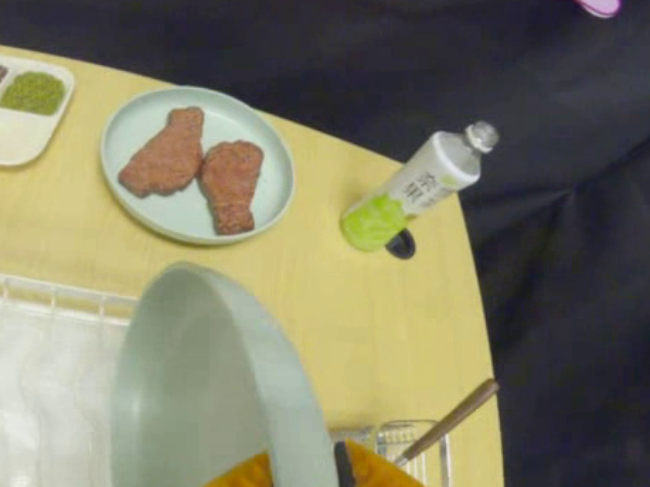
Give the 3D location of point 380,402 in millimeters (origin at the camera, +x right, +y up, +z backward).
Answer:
(57, -183, -432)

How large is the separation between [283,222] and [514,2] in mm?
461

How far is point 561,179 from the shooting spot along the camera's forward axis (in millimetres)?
821

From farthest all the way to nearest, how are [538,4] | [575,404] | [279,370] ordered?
[575,404] → [538,4] → [279,370]

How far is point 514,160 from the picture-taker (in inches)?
30.96

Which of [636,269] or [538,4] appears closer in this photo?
[538,4]

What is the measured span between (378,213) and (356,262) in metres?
0.079

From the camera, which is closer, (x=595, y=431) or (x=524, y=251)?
(x=595, y=431)

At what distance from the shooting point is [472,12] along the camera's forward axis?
1.681ft

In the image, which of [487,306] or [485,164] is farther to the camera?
[487,306]

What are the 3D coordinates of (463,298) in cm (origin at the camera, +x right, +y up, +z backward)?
(18.9, -8.3, -59.9)

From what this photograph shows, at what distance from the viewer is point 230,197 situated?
44.5cm

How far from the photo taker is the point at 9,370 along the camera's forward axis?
0.267 metres

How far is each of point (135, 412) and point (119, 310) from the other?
0.134 m

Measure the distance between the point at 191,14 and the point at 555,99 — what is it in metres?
0.569

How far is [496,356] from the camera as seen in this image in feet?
2.915

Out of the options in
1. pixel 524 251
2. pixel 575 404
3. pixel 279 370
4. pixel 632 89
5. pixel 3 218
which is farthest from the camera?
pixel 524 251

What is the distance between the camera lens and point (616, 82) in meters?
0.598

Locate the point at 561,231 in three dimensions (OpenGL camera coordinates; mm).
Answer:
(479, 35, -838)

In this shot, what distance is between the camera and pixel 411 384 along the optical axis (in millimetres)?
468

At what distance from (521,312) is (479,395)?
0.626 metres

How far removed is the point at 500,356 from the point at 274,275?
645 millimetres

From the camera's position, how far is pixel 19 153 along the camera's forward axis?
360 mm
